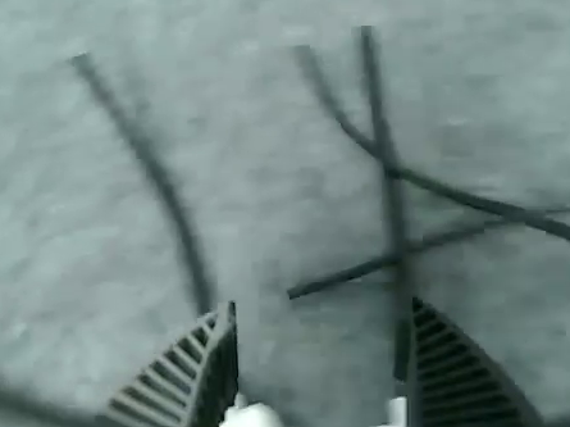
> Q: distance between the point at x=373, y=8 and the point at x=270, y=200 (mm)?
approximately 87 mm
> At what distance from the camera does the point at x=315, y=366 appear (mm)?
approximately 182 mm
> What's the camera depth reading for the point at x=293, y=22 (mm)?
approximately 231 mm
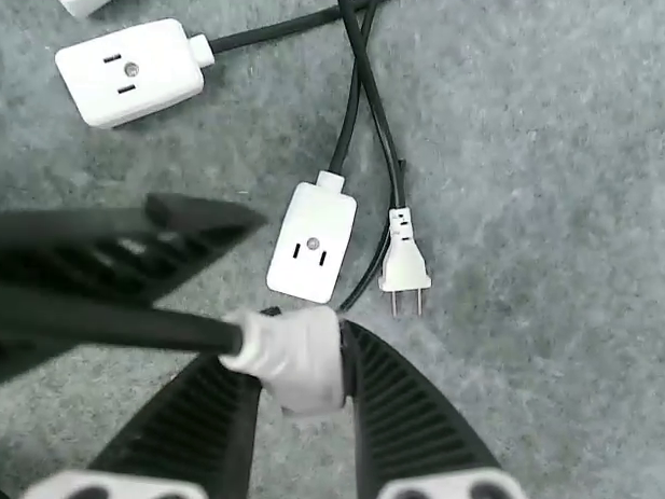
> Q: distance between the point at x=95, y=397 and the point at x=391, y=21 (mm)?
approximately 221 mm
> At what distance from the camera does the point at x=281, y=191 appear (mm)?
approximately 226 mm
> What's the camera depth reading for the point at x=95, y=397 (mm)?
approximately 229 mm
